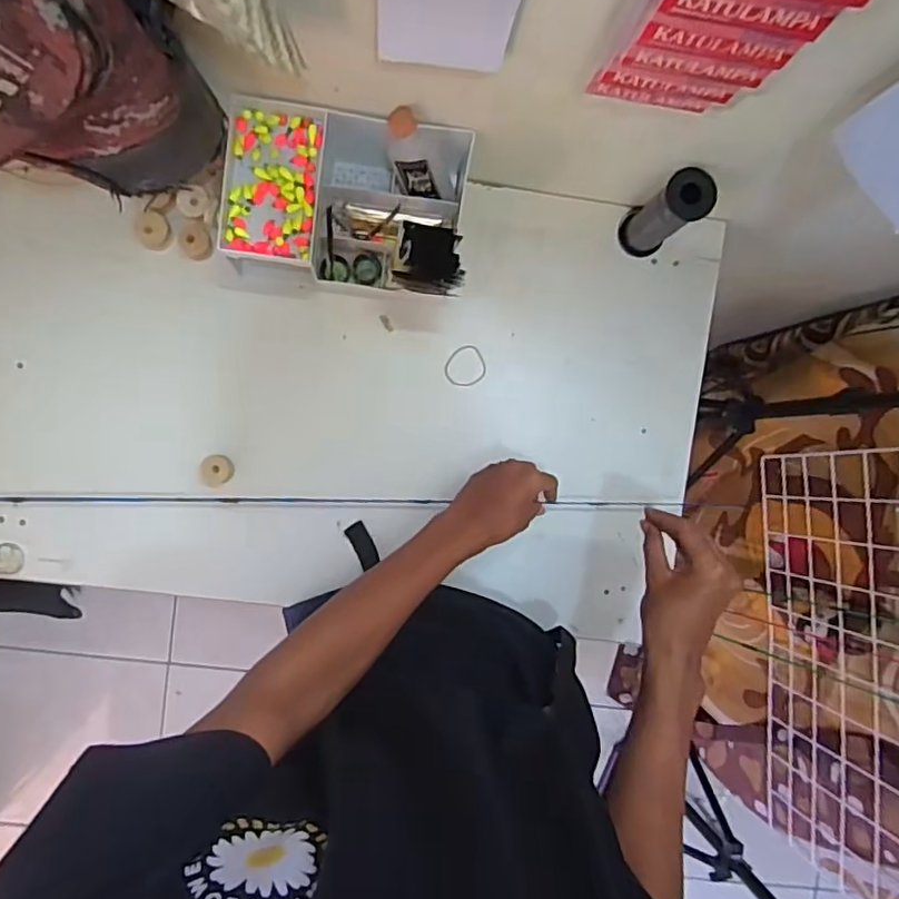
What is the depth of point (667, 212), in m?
0.643
